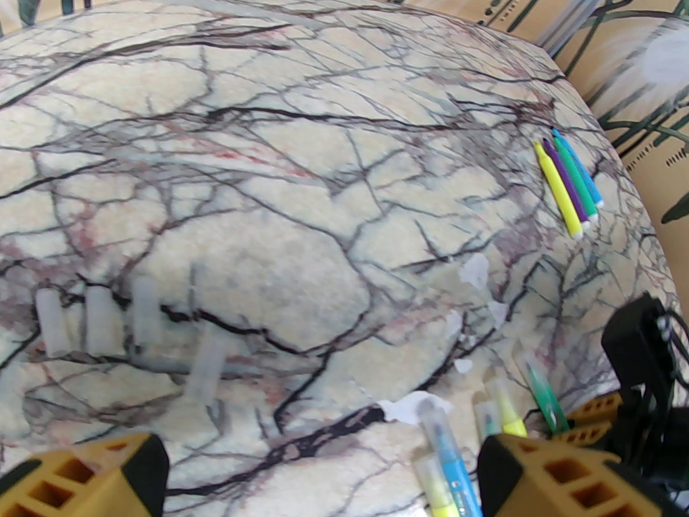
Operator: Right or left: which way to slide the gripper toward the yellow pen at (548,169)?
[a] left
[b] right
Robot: [b]
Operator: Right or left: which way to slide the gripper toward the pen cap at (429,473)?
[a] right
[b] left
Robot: [a]
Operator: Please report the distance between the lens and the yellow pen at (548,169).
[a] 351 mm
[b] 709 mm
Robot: [a]
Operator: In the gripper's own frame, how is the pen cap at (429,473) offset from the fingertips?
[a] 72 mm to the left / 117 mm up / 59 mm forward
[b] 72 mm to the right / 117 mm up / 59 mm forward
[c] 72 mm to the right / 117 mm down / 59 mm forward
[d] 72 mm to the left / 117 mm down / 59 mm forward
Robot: [c]
